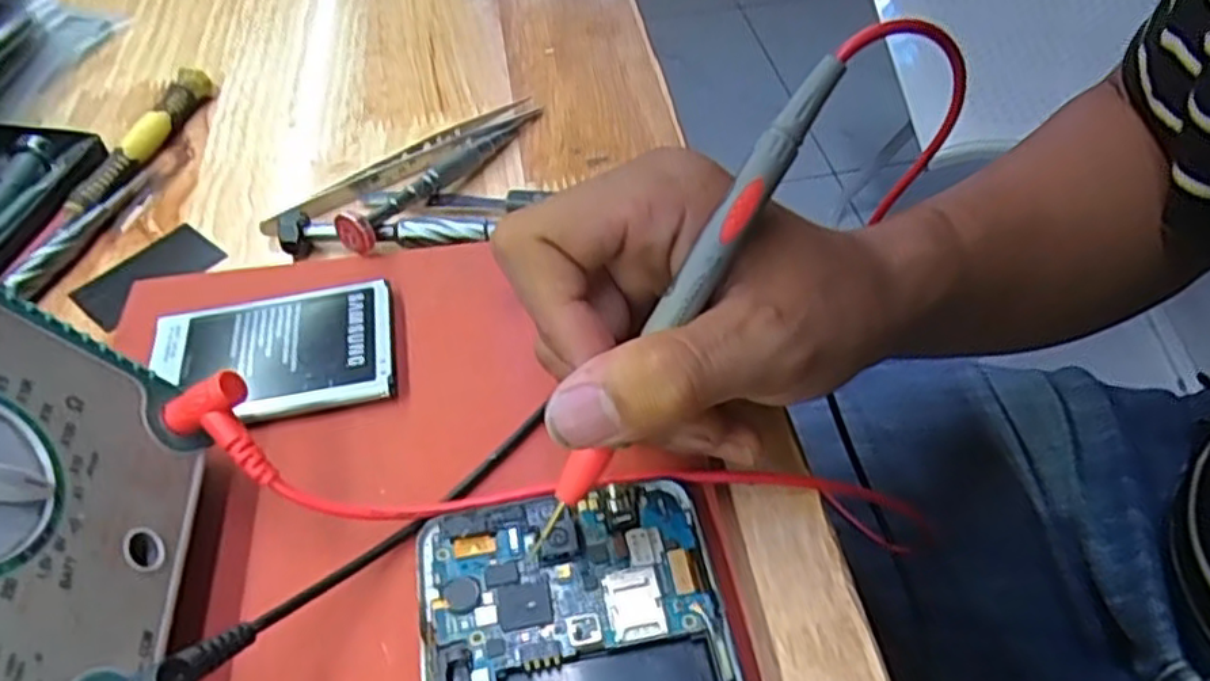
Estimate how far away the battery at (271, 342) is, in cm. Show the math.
Edges: (147, 365), (393, 323)
True size ~ 8.3 cm
Apparent size = sqrt((393 - 147)**2 + (365 - 323)**2) = 250 px
Focal length ~ 850 px
Distance = focal length * true size / apparent size = 850 * 8.3 / 250 = 28.2 cm
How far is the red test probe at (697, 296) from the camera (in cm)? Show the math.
Edges: (834, 54), (531, 551)
True size ~ 14.6 cm
Apparent size = sqrt((834 - 531)**2 + (551 - 54)**2) = 582 px
Distance = focal length * true size / apparent size = 850 * 14.6 / 582 = 21.3 cm
